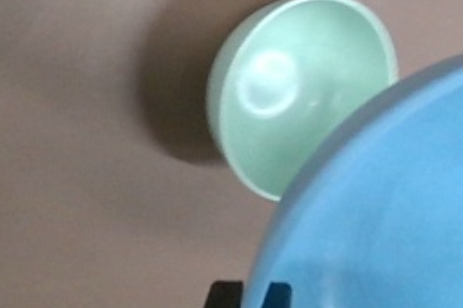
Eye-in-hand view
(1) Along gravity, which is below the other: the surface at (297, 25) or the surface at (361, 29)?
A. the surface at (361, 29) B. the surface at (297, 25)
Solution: B. the surface at (297, 25)
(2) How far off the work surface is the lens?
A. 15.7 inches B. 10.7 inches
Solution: A. 15.7 inches
